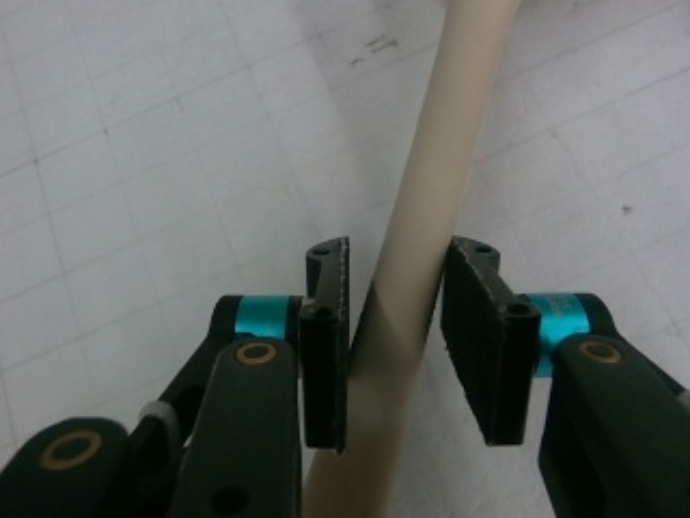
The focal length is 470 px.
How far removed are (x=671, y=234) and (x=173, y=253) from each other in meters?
0.131

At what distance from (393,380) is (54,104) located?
5.45 inches

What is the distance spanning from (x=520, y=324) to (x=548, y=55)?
0.101 metres

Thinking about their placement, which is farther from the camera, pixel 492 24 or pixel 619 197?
pixel 619 197

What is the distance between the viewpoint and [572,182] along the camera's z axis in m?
0.123

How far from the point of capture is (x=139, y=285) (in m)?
0.130

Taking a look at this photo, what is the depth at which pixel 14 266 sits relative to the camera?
136mm

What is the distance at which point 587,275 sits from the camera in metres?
0.117

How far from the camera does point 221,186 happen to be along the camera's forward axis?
135 millimetres

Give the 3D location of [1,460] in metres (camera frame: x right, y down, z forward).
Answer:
(-0.090, 0.053, 0.122)

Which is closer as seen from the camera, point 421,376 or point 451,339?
point 451,339

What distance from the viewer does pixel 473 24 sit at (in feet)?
0.324

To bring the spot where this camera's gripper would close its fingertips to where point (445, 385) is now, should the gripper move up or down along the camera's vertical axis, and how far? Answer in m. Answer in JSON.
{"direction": "down", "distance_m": 0.024}

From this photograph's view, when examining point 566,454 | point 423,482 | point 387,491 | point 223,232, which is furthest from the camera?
point 223,232

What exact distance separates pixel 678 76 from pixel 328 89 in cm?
9.7

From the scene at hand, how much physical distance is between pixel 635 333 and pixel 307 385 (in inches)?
3.41

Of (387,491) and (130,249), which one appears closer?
(387,491)

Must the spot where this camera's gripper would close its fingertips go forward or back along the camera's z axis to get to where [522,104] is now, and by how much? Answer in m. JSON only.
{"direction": "forward", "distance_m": 0.018}

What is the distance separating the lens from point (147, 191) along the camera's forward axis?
0.449 feet

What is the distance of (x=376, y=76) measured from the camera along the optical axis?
13.8 centimetres

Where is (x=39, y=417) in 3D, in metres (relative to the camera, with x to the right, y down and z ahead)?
(-0.081, 0.042, 0.124)

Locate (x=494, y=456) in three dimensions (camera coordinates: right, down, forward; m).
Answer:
(0.035, 0.046, 0.109)

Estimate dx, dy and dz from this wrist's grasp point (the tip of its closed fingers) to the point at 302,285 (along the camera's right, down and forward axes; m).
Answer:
(-0.021, 0.001, 0.012)

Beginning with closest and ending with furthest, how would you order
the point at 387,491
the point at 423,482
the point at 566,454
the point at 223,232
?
the point at 566,454 < the point at 387,491 < the point at 423,482 < the point at 223,232

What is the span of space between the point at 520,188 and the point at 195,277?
9.1cm

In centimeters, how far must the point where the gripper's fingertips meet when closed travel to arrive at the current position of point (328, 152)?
4.5

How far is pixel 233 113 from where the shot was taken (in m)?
0.140
